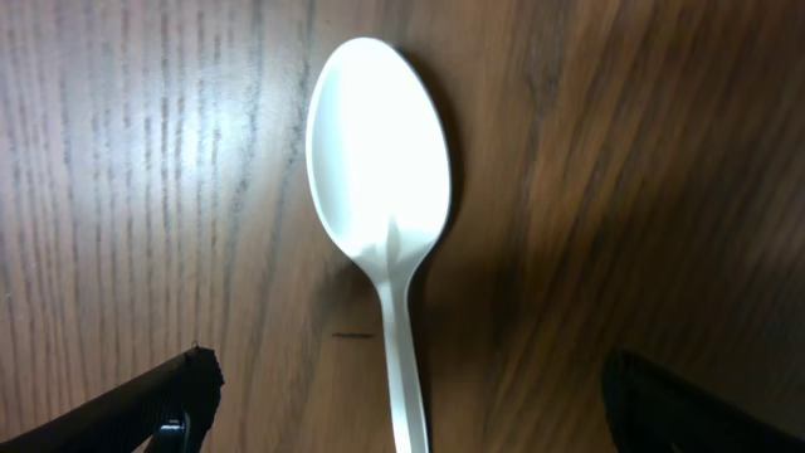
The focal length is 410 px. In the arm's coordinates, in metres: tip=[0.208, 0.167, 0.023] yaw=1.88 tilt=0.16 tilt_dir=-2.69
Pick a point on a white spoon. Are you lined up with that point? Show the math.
White spoon: pixel (379, 169)
Going straight down, the gripper lands at: (405, 300)
Offset right in the picture ≈ -0.007 m
Offset up in the picture ≈ 0.042 m
Picture right, in the arm's axes = (cos(yaw), sin(yaw)) = (cos(1.88), sin(1.88)) = (-0.304, 0.953)
Picture up, in the arm's axes = (-sin(yaw), cos(yaw)) = (-0.953, -0.304)
Move = offset right × picture right + offset up × picture up = -0.007 × (-0.304, 0.953) + 0.042 × (-0.953, -0.304) = (-0.038, -0.019) m
Goal = tip + move = (0.208, 0.167) + (-0.038, -0.019) = (0.170, 0.148) m
Length of the move = √((-0.038)² + (-0.019)²) = 0.042 m
Lined up (within 0.02 m)? 0.042 ≥ 0.02, so no
